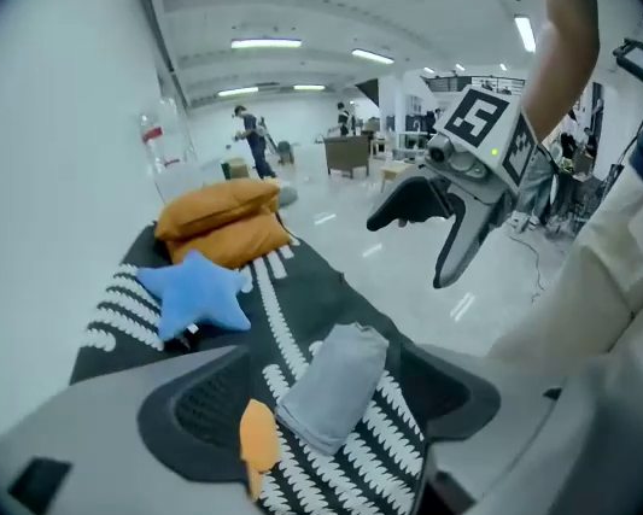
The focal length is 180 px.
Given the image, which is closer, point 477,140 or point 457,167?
point 477,140

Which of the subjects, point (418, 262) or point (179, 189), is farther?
point (418, 262)

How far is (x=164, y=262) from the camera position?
1.959 ft

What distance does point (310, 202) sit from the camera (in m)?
2.690

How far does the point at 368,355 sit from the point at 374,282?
0.863m

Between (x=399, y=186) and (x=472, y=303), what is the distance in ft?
4.023

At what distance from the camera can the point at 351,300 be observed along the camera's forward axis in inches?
22.34

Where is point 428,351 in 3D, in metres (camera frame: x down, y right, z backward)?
(0.042, 0.047, -0.068)

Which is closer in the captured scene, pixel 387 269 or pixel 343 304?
pixel 343 304

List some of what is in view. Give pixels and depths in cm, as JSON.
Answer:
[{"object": "shorts", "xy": [334, 387], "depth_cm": 35.8}]

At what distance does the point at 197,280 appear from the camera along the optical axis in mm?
467

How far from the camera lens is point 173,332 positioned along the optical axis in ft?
1.175

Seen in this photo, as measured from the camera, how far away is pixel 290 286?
2.104ft

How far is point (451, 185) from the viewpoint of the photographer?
15.8 centimetres

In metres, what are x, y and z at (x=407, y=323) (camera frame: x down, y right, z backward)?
(0.381, 0.487, -0.944)

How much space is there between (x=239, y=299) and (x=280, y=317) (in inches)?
7.29

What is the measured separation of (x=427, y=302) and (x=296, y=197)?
2.465 m

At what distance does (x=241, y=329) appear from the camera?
50.6cm
